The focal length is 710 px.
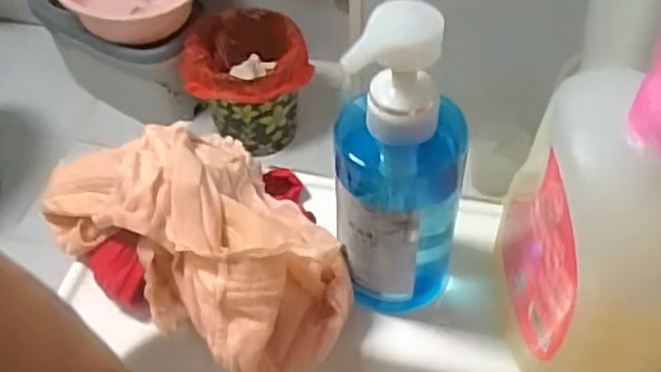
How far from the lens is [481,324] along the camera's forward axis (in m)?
0.43

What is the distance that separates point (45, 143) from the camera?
6.825 ft

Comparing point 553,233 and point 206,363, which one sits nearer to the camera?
point 553,233

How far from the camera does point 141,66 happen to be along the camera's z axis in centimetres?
170.7

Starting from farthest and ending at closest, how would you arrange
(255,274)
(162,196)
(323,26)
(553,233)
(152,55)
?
(323,26) → (152,55) → (162,196) → (255,274) → (553,233)

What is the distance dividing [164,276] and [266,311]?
0.10 meters

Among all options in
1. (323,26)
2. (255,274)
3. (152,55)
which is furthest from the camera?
(323,26)

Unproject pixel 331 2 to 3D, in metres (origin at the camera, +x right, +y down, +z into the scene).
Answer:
(0.002, -0.493, 1.928)

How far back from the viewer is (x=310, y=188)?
19.80 inches

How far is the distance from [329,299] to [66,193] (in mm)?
187

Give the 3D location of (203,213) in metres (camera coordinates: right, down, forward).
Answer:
(-0.073, 0.016, 0.409)

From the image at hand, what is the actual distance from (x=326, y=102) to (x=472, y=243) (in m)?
1.48

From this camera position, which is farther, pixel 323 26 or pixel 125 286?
pixel 323 26

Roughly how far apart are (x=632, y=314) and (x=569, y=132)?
8.7 centimetres

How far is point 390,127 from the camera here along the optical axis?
34.6 centimetres

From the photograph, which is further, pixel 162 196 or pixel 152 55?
pixel 152 55

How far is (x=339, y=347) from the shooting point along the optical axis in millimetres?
428

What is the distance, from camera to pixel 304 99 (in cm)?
194.4

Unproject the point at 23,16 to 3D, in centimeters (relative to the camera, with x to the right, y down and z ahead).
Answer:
(-95.2, -52.4, 220.3)

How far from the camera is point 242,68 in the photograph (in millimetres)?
1686

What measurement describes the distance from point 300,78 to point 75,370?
1406mm

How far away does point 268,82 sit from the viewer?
5.226 ft
